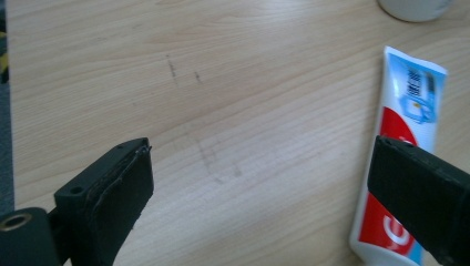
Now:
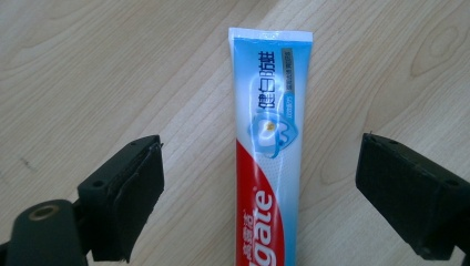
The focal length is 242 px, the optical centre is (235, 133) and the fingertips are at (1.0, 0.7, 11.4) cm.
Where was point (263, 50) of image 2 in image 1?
[410, 66]
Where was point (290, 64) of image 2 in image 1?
[432, 78]
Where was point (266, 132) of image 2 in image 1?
[413, 106]
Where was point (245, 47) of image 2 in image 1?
[397, 60]
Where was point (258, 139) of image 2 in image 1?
[406, 108]
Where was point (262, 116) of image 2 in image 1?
[410, 97]
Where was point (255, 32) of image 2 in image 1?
[405, 55]
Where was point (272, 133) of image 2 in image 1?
[418, 108]
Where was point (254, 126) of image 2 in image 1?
[403, 100]
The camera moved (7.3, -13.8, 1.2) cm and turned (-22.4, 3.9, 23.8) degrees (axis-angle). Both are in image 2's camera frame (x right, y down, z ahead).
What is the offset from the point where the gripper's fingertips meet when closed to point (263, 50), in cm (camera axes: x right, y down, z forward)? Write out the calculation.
Same point in image 1: (410, 66)
Lens distortion: small
Without the rotation = (410, 66) rotated by (22.4, -3.9, -23.8) degrees = (359, -132)
Parallax in y = -132 − 50 = -182 px
Pixels from centre = -132 − 133 = -265 px
Depth = (focal length × move down − pixels from centre × move ahead) / parallax = (242 × (-13.8) − (-265) × 1.2) / (-182) = (-3339.6 − (-318)) / (-182) = -3021.6 / (-182) = 16.6 cm
Right of the camera = (x − centre x) × depth / focal length = (263 − 235) × 16.6 / 242 = 1.9 cm
Down from the camera = (y − centre y) × depth / focal length = (50 − 133) × 16.6 / 242 = -5.7 cm
Offset = (right, down, depth) − fingertips = (1.9, -5.7, 16.6) − (1.0, 0.7, 11.4) = (0.9, -6.4, 5.2) cm
Between the fingers? no
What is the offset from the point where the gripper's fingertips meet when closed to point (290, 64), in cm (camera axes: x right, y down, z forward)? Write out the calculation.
Same point in image 1: (432, 78)
Lens distortion: small
Without the rotation = (432, 78) rotated by (22.4, -3.9, -23.8) degrees = (386, -125)
Parallax in y = -125 − 64 = -189 px
Pixels from centre = -125 − 133 = -258 px
Depth = (focal length × move down − pixels from centre × move ahead) / parallax = (242 × (-13.8) − (-258) × 1.2) / (-189) = (-3339.6 − (-309.6)) / (-189) = -3030 / (-189) = 16.0 cm
Right of the camera = (x − centre x) × depth / focal length = (290 − 235) × 16.0 / 242 = 3.6 cm
Down from the camera = (y − centre y) × depth / focal length = (64 − 133) × 16.0 / 242 = -4.6 cm
Offset = (right, down, depth) − fingertips = (3.6, -4.6, 16.0) − (1.0, 0.7, 11.4) = (2.6, -5.3, 4.6) cm
Between the fingers? no
